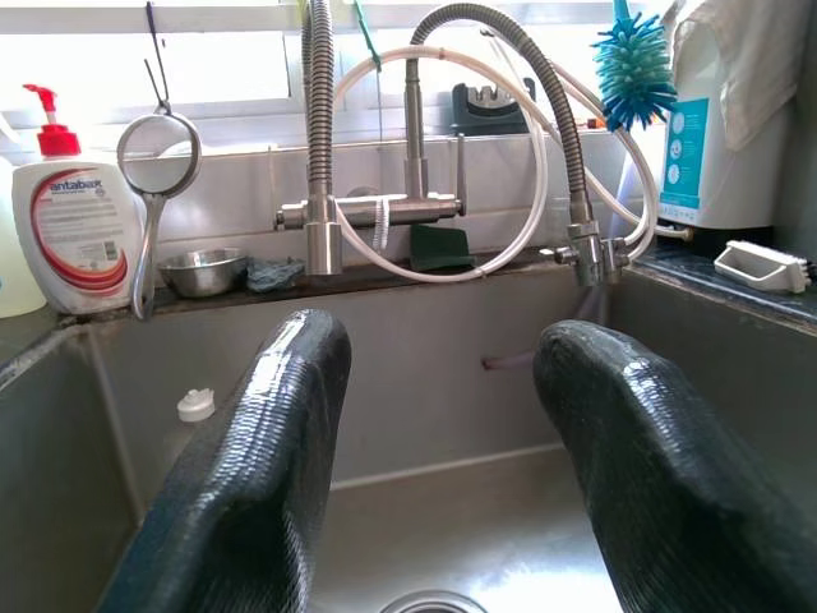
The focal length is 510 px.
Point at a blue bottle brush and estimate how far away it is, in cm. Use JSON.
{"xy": [635, 65], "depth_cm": 41.1}
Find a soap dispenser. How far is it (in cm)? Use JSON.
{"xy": [70, 225], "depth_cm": 43.6}
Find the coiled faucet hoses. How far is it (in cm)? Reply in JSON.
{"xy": [412, 107], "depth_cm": 48.3}
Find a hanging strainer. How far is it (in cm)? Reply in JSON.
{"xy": [161, 161], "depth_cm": 47.8}
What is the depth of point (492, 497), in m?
0.535
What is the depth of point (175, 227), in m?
0.500
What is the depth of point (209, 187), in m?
0.507
